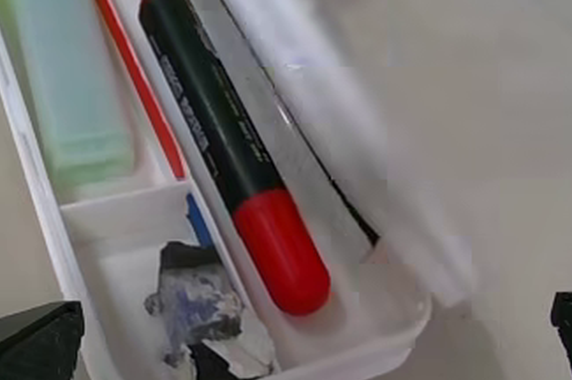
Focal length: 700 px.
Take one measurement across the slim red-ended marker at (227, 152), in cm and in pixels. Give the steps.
True span ~ 1.8 cm
Edge pixels: (206, 163), (258, 137)
Apparent span = sqrt((258 - 206)**2 + (163 - 137)**2) = 58 px
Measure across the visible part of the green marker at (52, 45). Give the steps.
True span ~ 2.8 cm
Edge pixels: (23, 53), (103, 32)
Apparent span = sqrt((103 - 23)**2 + (53 - 32)**2) = 83 px
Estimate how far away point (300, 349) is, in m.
0.190
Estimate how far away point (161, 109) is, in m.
0.221
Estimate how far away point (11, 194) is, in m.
0.205
